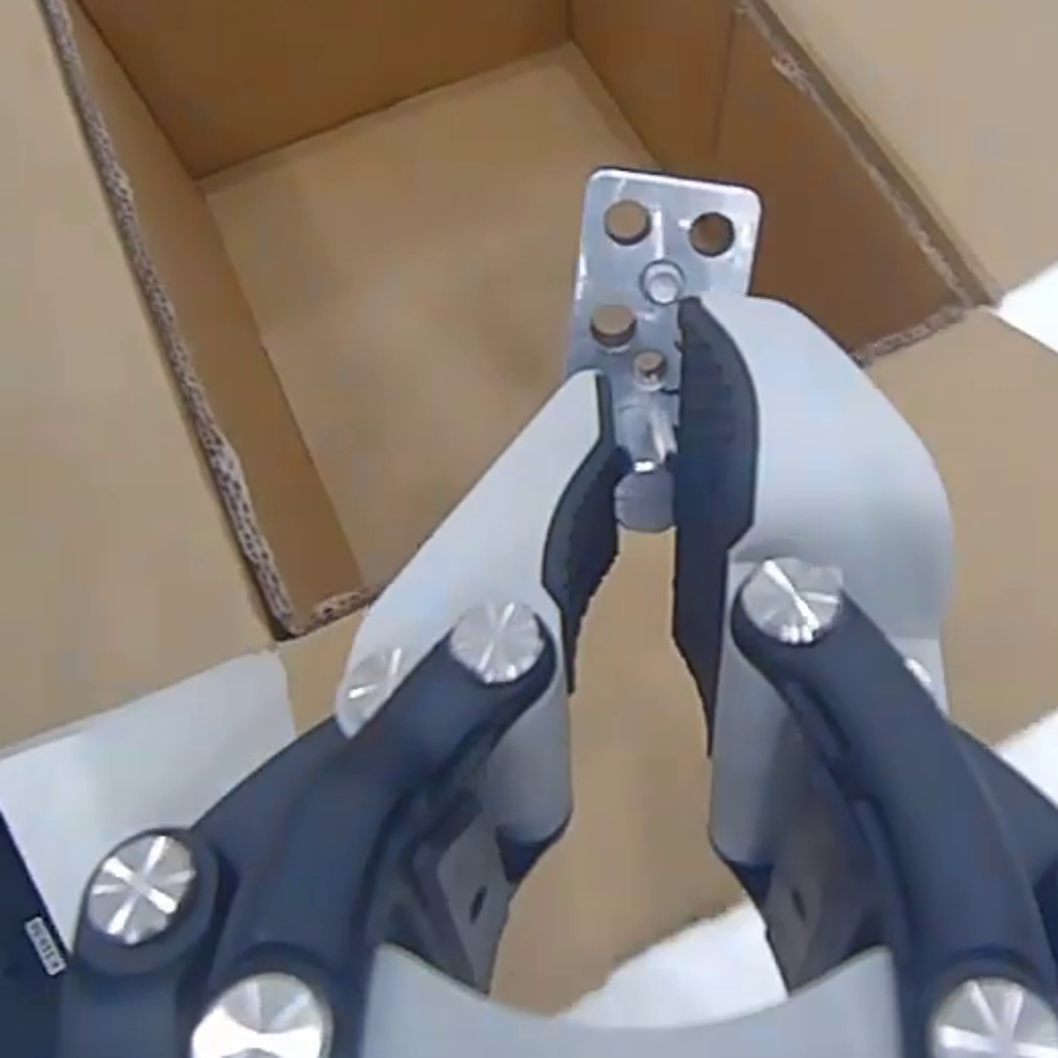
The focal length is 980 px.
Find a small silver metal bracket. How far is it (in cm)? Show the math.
Position in the image: (660, 239)
Edges: (623, 526), (677, 178)
Span in pixels = sqrt((677 - 623)^2 + (526 - 178)^2) = 352 px
Physical span: about 5.0 cm
Depth = focal length * physical span / span in pixels = 980 * 5.0 / 352 = 13.9 cm
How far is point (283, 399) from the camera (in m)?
0.430
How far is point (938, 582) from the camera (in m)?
0.098
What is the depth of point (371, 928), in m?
0.065
